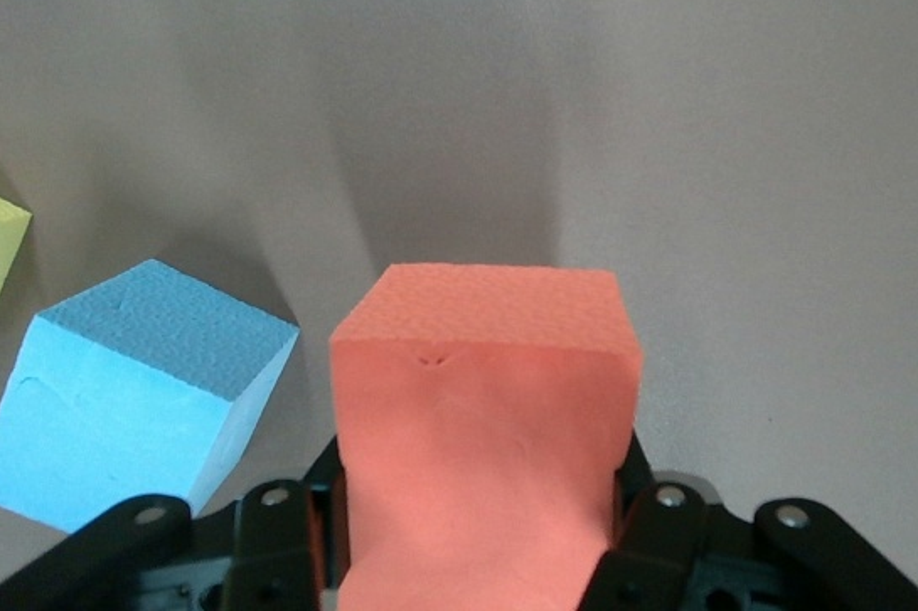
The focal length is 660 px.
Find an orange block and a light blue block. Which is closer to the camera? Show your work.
Orange block: at (485, 379), depth: about 12.1 cm
Light blue block: at (142, 382), depth: about 18.3 cm
Comparison: 12.1 < 18.3
Closer: orange block
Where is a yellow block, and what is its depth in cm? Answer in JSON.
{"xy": [7, 223], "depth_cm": 22.2}
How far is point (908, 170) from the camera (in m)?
0.23
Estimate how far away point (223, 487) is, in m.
0.25
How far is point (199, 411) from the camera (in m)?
0.18
